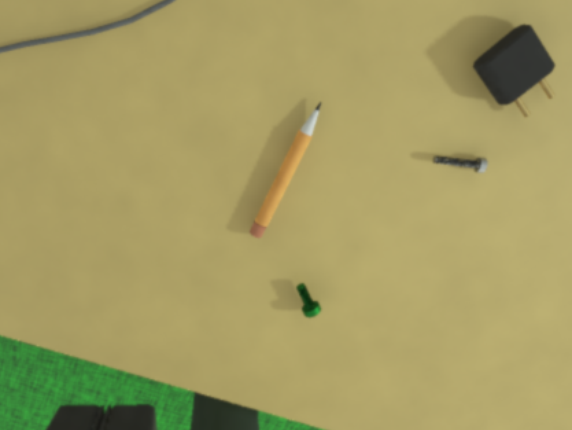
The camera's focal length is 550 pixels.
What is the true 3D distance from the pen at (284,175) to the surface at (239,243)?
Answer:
I get 2.7 in.
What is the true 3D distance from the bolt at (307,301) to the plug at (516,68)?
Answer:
I get 8.8 in.
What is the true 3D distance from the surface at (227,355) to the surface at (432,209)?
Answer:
I get 8.3 in.
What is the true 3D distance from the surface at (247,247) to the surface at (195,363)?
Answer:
I get 4.7 in.
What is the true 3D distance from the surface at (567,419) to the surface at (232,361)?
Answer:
I get 12.7 in.
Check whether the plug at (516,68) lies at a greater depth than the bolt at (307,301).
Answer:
no
